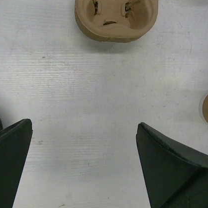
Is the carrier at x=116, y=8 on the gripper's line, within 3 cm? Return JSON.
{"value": false}
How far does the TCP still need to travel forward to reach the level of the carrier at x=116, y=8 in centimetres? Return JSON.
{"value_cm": 20.7}
